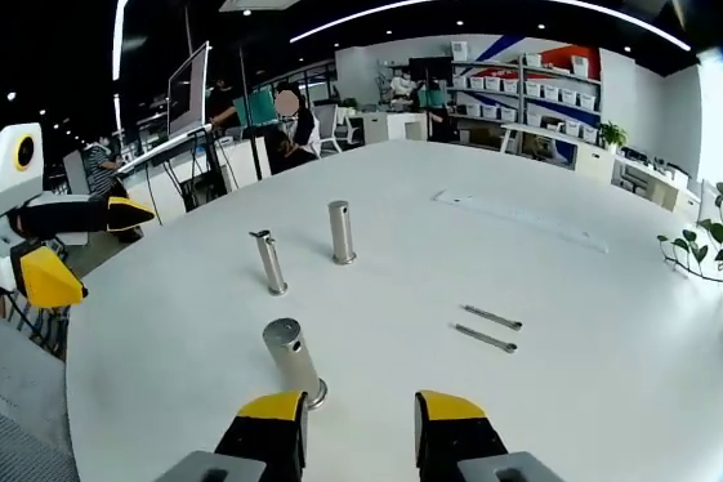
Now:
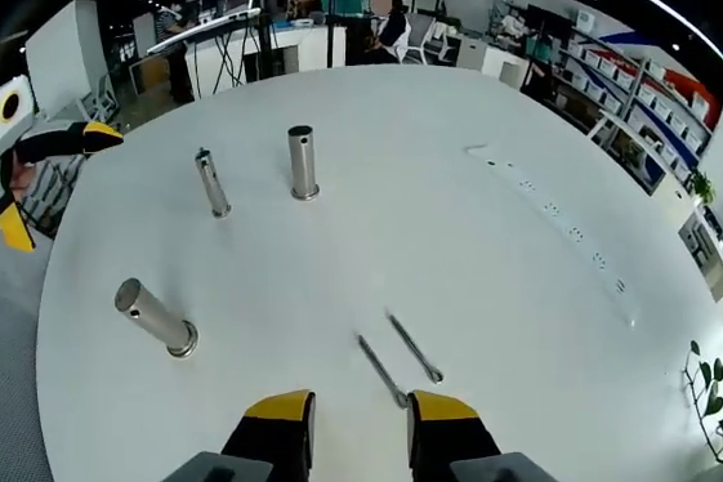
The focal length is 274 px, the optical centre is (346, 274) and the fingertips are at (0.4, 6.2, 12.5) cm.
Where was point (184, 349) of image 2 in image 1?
[315, 402]
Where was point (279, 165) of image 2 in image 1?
[310, 244]
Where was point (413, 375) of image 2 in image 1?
[505, 332]
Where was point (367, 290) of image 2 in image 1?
[438, 299]
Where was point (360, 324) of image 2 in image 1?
[449, 319]
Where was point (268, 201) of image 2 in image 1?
[318, 270]
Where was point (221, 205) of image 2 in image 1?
[278, 283]
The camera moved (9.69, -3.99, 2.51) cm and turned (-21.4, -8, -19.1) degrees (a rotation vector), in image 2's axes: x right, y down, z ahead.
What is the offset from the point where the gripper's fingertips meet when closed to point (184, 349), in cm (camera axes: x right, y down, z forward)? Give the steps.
Match in image 1: (315, 402)
Lens distortion: too large to triangulate
Estimated depth ≈ 15.1 cm
Right of the camera ≈ -10.5 cm
Down from the camera ≈ 4.9 cm
From the fingertips = (right, down, depth) - fingertips = (-10.5, 4.9, 15.1) - (0.4, 6.2, 12.5) = (-10.9, -1.3, 2.6) cm
Between the fingers? no
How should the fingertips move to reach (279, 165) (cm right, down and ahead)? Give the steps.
Match in image 1: (310, 244)
Lens distortion: small
Without the rotation = (310, 244) rotated by (21.4, 8, 19.1) degrees = (378, 128)
Parallax in x = 378 - 279 = 99 px
Pixels from centre = 378 - 346 = 32 px
Depth = (focal length * move right - pixels from centre * move ahead) / parallax = (274 * 9.69 - 32 * 2.51) / 99 = (2655.06 - 80.32) / 99 = 2574.74 / 99 = 26.0 cm
Right of the camera ≈ -7.0 cm
Down from the camera ≈ -11.2 cm
From the fingertips = (right, down, depth) - fingertips = (-7.0, -11.2, 26.0) - (0.4, 6.2, 12.5) = (-7.4, -17.4, 13.5) cm
Between the fingers? no
